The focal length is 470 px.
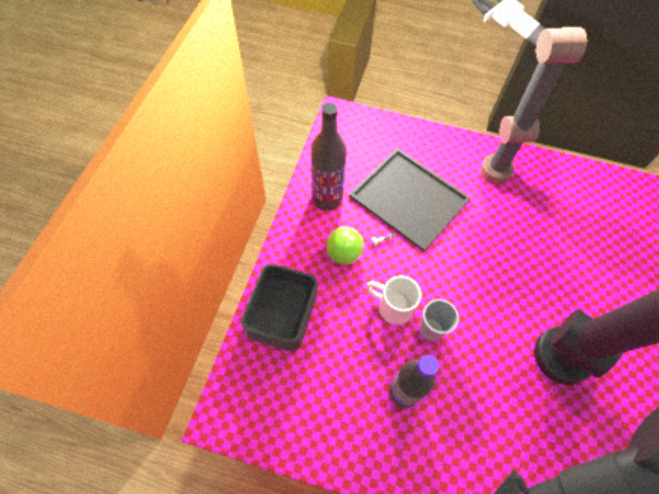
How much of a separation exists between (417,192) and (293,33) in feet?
5.236

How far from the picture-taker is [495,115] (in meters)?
1.979

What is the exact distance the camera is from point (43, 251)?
735 mm

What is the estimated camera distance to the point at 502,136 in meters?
1.028

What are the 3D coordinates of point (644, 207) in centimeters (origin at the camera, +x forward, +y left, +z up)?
(112.2, -77.0, 9.6)

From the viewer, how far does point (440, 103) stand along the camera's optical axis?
2.146 m

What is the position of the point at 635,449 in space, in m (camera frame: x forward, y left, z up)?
(0.554, -0.363, -0.240)

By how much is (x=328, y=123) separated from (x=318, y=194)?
216 millimetres

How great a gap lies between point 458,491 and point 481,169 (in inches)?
28.09

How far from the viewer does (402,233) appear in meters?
1.061

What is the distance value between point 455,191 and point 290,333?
520mm

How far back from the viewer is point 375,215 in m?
1.091

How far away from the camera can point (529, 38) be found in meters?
1.188

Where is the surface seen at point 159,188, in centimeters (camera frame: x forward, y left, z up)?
(102.8, 37.3, 13.0)

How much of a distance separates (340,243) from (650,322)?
1.817ft

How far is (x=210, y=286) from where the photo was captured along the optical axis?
1526 millimetres

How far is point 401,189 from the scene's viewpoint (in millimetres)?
1129
